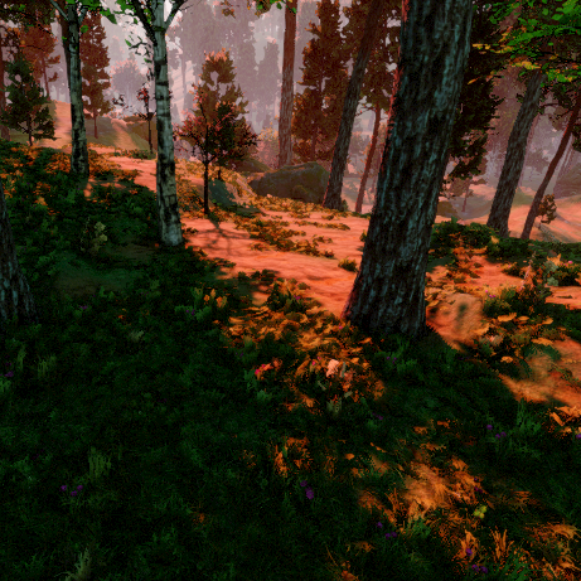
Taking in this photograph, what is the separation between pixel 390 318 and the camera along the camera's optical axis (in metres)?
6.65

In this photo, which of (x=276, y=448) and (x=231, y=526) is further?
(x=276, y=448)

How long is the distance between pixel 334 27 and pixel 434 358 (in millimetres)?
47029

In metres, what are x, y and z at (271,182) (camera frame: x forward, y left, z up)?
(31.82, 1.62, 8.80)

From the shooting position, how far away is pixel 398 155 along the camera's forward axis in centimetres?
580

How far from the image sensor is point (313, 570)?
138 inches

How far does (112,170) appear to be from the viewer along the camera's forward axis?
1547 centimetres

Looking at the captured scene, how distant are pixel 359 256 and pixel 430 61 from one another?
6897mm

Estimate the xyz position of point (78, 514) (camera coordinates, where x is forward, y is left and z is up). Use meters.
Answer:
(3.50, 1.86, -1.94)

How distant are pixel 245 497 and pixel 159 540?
83cm

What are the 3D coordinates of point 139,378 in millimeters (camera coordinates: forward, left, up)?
(5308, 2035, -1161)

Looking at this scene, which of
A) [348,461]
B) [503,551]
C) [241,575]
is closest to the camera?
[241,575]

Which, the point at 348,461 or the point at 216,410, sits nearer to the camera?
the point at 348,461

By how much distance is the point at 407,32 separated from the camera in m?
5.25

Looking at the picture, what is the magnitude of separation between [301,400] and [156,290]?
3.70 m

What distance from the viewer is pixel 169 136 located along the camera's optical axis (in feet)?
30.7

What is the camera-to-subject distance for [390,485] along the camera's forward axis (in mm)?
4275

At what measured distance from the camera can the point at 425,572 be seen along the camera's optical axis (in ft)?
11.6

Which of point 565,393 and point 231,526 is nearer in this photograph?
point 231,526

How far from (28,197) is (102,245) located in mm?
2951

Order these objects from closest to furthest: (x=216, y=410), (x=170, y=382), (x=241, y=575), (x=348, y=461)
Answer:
(x=241, y=575)
(x=348, y=461)
(x=216, y=410)
(x=170, y=382)

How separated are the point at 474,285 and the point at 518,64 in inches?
197

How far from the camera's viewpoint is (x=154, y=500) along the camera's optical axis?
3.82 metres
